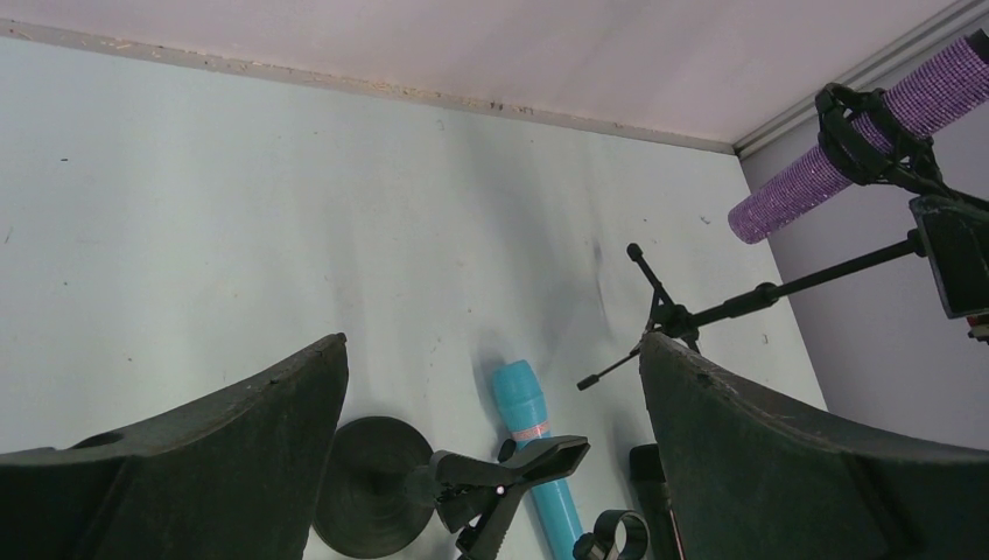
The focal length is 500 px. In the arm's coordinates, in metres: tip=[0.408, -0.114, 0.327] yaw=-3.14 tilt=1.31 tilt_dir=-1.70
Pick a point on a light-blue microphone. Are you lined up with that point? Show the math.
Light-blue microphone: at (520, 399)
Going straight down, the gripper lands at: (317, 441)
Gap right in the picture: about 0.171 m
Gap up in the picture: about 0.042 m
Picture right, in the arm's axes = (cos(yaw), sin(yaw)) = (cos(-3.14), sin(-3.14)) = (-1.000, -0.002)
Picture up, in the arm's axes = (-sin(yaw), cos(yaw)) = (0.002, -1.000)
Move = gap right * picture right + gap up * picture up = 0.171 * (-1.000, -0.002) + 0.042 * (0.002, -1.000) = (-0.171, -0.042) m
New position = tip + move = (0.408, -0.114) + (-0.171, -0.042) = (0.237, -0.156) m
Distance to move = sqrt((-0.171)^2 + (-0.042)^2) = 0.176 m
Lined up (within 0.02 m)? 0.176 >= 0.02, so no
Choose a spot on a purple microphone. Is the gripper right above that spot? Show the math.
Purple microphone: at (946, 88)
Going straight down, the gripper lands at: (317, 441)
Gap right in the picture: about 0.287 m
Gap up in the picture: about 0.188 m
Picture right, in the arm's axes = (cos(yaw), sin(yaw)) = (cos(-3.14), sin(-3.14)) = (-1.000, -0.002)
Picture up, in the arm's axes = (-sin(yaw), cos(yaw)) = (0.002, -1.000)
Move = gap right * picture right + gap up * picture up = 0.287 * (-1.000, -0.002) + 0.188 * (0.002, -1.000) = (-0.287, -0.189) m
New position = tip + move = (0.408, -0.114) + (-0.287, -0.189) = (0.121, -0.303) m
Distance to move = sqrt((-0.287)^2 + (-0.189)^2) = 0.344 m
Lined up (within 0.02 m)? 0.344 >= 0.02, so no
